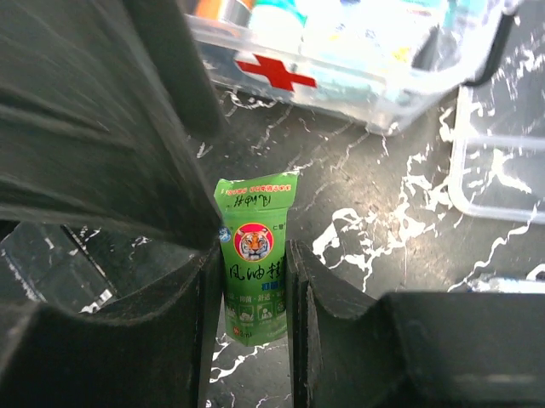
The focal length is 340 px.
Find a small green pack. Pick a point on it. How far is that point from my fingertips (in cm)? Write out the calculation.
Where the fingertips would meet: at (254, 244), depth ≈ 14.9 cm
Small green pack: at (254, 206), depth ≈ 12.3 cm
Ahead = object depth - fingertip depth = 12.3 - 14.9 = -2.6 cm
Right of the fingertips ≈ 0.1 cm
Down from the fingertips ≈ -1.7 cm
Straight-line distance = √(ahead² + right² + down²) = √((-2.6)² + 0.1² + (-1.7)²) = 3.1 cm
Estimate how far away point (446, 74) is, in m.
0.160
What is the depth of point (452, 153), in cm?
27.0
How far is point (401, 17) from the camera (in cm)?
23.4
